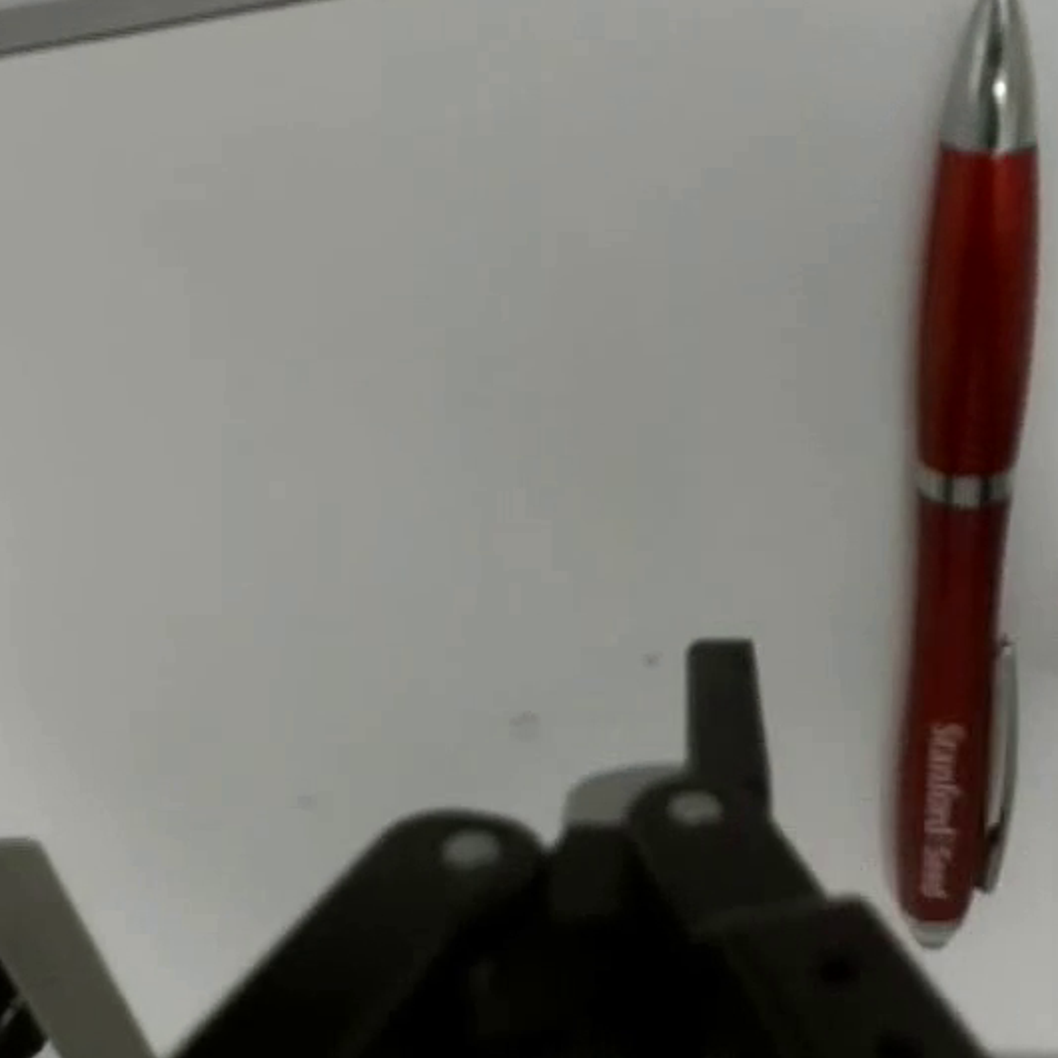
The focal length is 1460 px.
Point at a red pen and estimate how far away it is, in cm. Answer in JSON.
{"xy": [981, 318], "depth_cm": 16.5}
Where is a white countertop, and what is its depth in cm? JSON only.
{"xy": [288, 448], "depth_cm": 19.0}
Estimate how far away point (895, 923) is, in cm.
21.9
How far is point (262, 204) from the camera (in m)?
0.173
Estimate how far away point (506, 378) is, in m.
0.181
